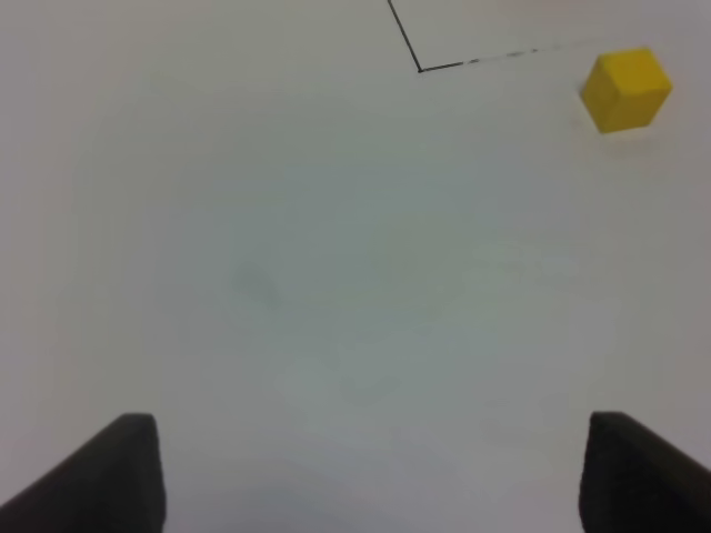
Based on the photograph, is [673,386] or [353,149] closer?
[673,386]

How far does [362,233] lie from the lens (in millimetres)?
444

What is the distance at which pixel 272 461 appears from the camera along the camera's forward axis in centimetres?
36.8

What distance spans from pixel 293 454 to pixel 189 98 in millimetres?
275

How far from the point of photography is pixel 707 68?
0.527m

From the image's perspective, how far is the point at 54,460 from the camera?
1.196 ft

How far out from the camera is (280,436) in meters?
0.374

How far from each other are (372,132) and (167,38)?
183mm

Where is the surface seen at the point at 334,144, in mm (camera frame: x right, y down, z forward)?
(-14, -84, 480)

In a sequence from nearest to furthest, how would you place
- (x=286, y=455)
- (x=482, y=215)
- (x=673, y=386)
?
1. (x=286, y=455)
2. (x=673, y=386)
3. (x=482, y=215)

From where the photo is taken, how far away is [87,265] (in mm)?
426

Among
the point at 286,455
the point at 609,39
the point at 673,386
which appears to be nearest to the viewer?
the point at 286,455

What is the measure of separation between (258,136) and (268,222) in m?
0.075

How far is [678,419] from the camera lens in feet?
1.266

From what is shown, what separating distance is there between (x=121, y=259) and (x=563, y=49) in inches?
14.46

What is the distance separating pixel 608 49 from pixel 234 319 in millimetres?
361

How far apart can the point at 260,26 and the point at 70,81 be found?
150mm

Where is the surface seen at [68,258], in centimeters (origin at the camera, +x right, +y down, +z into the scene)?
(-18.0, -0.3, 42.8)

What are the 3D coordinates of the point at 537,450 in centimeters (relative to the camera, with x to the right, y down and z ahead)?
(10.1, 10.3, 37.5)

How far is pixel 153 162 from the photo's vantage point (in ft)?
1.537

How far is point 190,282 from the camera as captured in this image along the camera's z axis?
42.2cm

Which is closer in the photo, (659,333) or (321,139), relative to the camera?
(659,333)

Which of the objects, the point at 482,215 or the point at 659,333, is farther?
the point at 482,215
